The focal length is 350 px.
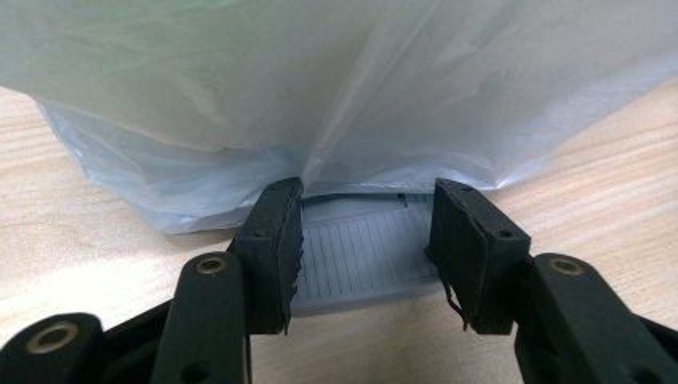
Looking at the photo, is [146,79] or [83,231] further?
[83,231]

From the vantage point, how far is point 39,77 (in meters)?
0.067

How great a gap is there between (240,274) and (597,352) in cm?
5.6

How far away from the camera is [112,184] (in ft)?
0.309

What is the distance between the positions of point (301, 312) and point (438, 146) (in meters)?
0.062

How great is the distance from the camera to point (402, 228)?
0.109 meters

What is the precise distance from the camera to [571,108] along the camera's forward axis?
0.097 m

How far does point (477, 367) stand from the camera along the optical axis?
0.323ft

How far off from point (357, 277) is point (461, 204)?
0.036m

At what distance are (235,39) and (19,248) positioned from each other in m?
0.121

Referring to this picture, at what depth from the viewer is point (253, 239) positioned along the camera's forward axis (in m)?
0.070

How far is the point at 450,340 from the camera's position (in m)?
0.103

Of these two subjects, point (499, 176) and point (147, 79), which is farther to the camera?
point (499, 176)

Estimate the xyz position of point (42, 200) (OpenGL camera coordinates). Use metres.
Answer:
(-0.117, -0.003, -0.136)

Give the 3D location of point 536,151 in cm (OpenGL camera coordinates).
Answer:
(6.2, 1.3, -10.9)

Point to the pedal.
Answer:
[363, 261]

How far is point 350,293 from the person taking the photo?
96 millimetres
